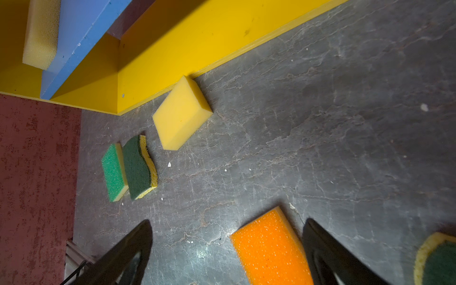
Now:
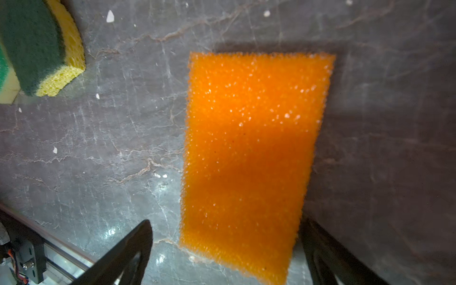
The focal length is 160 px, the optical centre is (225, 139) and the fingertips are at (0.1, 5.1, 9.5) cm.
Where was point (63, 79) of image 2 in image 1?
[148, 191]
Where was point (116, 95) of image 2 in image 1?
[170, 198]
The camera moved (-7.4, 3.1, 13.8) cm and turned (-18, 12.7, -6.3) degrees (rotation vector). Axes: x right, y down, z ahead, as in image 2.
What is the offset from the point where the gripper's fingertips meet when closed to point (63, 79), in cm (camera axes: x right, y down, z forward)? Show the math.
In image 1: (148, 191)
Lens distortion: small, but non-square pixels can throw off triangulation
Depth ≈ 14.9 cm
Right of the camera ≈ -15.1 cm
Down from the camera ≈ -5.2 cm
Offset = (right, down, depth) - fingertips = (-15.1, -5.2, 14.9) - (0.1, 5.1, 9.5) = (-15.2, -10.3, 5.4) cm
Between the fingers? no
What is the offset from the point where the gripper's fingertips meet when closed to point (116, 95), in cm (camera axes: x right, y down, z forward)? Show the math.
In image 1: (170, 198)
Lens distortion: small, but non-square pixels can throw off triangulation
Depth ≈ 13.9 cm
Right of the camera ≈ -9.5 cm
Down from the camera ≈ -3.6 cm
Offset = (right, down, depth) - fingertips = (-9.5, -3.6, 13.9) - (0.1, 5.1, 9.5) = (-9.6, -8.7, 4.4) cm
Between the fingers? no
